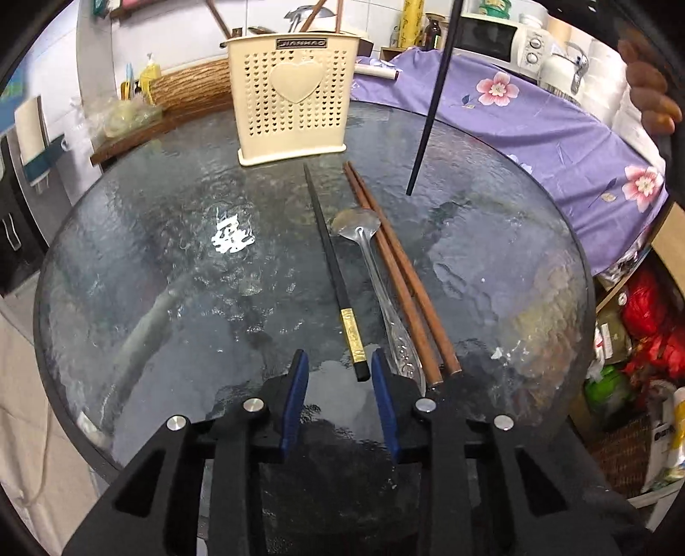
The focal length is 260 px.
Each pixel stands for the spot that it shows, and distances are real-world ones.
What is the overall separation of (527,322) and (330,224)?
174 millimetres

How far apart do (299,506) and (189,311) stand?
130 mm

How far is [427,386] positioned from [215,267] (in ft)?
0.519

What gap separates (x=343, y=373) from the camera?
0.434 ft

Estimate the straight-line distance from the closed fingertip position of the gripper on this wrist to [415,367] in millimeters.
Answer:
41

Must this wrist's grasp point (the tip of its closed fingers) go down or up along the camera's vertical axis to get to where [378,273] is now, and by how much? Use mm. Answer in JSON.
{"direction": "up", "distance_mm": 45}

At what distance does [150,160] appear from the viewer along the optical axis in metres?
0.310

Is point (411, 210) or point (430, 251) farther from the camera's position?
point (411, 210)

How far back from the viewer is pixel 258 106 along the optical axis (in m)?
0.219

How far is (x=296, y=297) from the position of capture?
161 millimetres

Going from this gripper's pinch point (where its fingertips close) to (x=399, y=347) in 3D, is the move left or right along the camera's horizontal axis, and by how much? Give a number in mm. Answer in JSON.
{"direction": "right", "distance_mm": 32}

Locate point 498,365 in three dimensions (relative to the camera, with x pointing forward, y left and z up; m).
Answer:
(0.138, -0.098, -0.047)

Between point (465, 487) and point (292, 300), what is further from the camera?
point (292, 300)

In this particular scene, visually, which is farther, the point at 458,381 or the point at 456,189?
the point at 456,189

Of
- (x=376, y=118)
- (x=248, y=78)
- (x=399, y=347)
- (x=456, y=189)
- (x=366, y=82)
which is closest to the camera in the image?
(x=399, y=347)

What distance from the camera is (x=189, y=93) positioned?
0.507 m

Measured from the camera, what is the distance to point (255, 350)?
13.7 centimetres

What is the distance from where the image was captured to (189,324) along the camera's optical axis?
0.142m

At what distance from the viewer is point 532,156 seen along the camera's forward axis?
0.546 m

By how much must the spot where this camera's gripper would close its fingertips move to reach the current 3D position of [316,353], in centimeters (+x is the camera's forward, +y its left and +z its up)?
(0.8, 1.4, 0.0)

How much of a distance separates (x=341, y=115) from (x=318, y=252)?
19.8cm

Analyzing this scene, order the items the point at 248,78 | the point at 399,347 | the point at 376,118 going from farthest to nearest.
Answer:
the point at 376,118 > the point at 248,78 > the point at 399,347

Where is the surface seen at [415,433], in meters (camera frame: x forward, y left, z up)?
(0.066, -0.021, -0.042)

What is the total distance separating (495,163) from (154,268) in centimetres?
50.5

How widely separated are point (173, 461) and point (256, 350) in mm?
91

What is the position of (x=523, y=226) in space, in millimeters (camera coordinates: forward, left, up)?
(241, -207, 71)

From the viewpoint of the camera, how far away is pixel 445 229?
0.217 m
